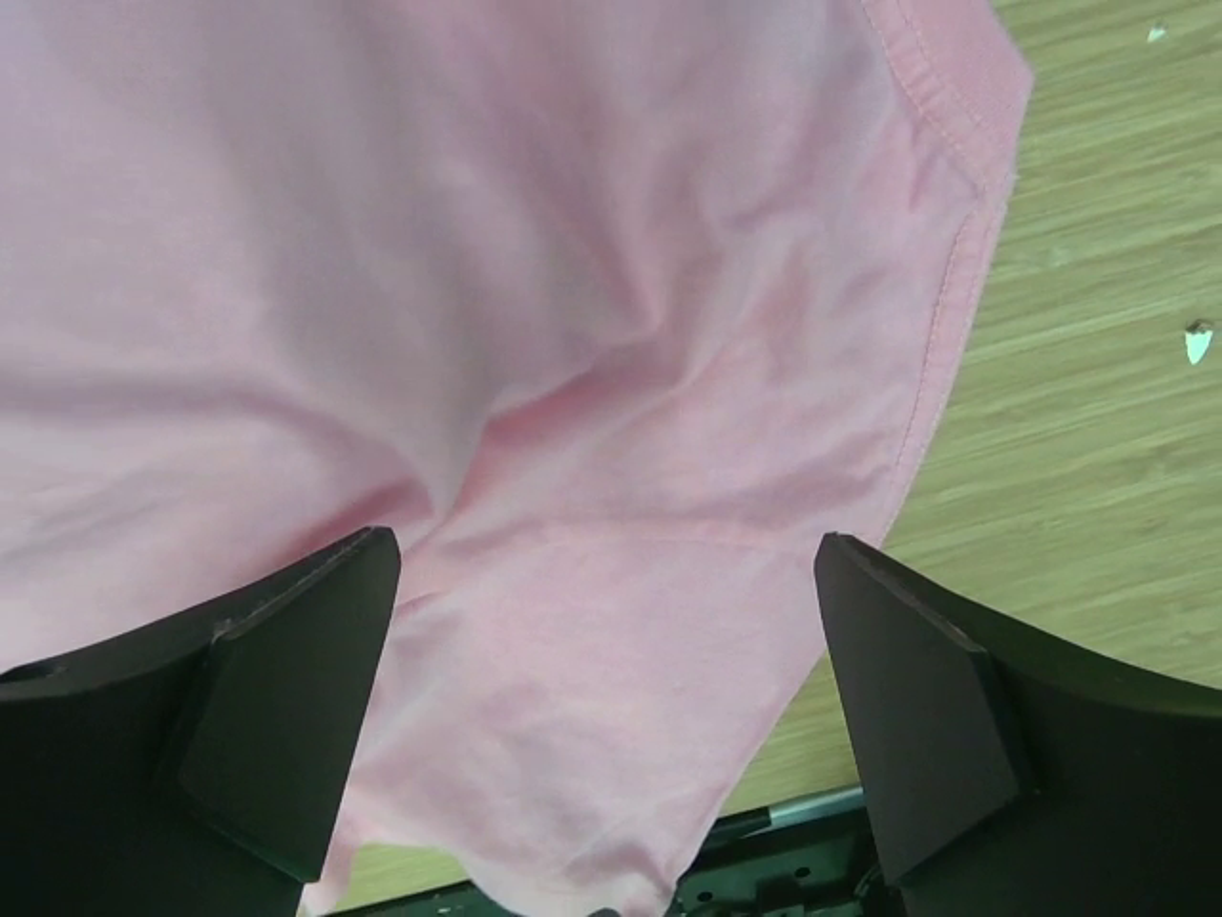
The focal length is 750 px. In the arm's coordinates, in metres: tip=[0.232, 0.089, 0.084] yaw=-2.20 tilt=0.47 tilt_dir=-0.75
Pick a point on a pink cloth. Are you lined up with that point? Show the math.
Pink cloth: pixel (579, 295)
Where the gripper would land: (589, 423)
Error right in the picture ≈ -0.002 m
Error up in the picture ≈ 0.037 m
Picture right, in the arm's axes = (cos(yaw), sin(yaw)) = (cos(-2.20), sin(-2.20)) = (-0.589, -0.808)
Picture up, in the arm's axes = (-sin(yaw), cos(yaw)) = (0.808, -0.589)
Move = error right · picture right + error up · picture up = -0.002 · (-0.589, -0.808) + 0.037 · (0.808, -0.589) = (0.031, -0.020) m
Target = tip + move = (0.232, 0.089) + (0.031, -0.020) = (0.263, 0.069) m
Length of the move = √(0.031² + (-0.020)²) = 0.037 m
Lined up (within 0.02 m)? 0.037 ≥ 0.02, so no
